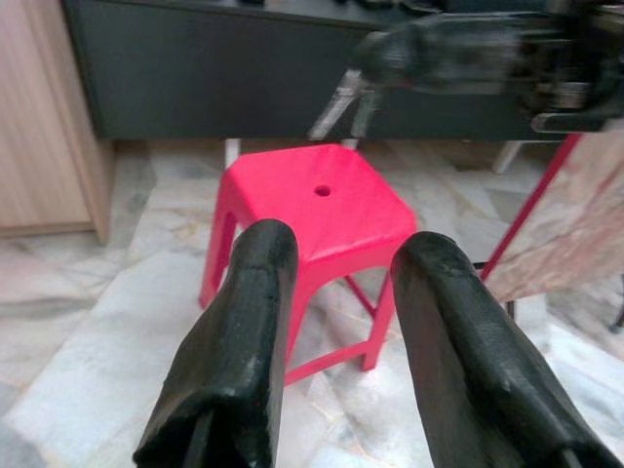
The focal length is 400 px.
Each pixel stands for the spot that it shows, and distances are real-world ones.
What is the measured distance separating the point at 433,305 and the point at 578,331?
129.1 cm

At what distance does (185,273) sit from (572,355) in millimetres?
1029

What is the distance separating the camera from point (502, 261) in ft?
2.32

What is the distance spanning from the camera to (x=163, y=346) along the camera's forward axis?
84.5 centimetres

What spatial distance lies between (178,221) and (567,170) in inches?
35.12

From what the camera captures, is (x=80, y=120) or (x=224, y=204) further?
(x=80, y=120)

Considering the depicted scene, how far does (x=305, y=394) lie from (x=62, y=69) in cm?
79.5

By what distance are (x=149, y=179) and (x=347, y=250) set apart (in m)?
0.83

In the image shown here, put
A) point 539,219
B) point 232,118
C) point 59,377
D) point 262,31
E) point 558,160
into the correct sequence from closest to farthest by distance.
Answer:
point 558,160
point 539,219
point 59,377
point 262,31
point 232,118

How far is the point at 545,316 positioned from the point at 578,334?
3.74 inches

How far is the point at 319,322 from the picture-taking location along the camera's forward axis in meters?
0.96

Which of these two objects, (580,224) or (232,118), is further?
(232,118)

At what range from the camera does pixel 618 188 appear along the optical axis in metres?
0.68

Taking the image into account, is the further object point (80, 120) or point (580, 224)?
point (80, 120)

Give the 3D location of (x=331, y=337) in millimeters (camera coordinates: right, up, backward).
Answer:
(49, -237, -940)

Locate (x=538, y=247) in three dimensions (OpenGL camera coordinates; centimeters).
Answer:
(41.8, -1.8, -72.4)

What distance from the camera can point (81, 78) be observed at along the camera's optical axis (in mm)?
837

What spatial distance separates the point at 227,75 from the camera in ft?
3.01

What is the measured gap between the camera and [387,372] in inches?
35.74

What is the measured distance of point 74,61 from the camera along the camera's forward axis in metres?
0.81

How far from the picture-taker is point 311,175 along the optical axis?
2.181ft

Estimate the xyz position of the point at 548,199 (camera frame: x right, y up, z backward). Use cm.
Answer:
(37.3, 6.0, -61.7)

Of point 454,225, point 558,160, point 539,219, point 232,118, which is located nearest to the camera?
point 558,160
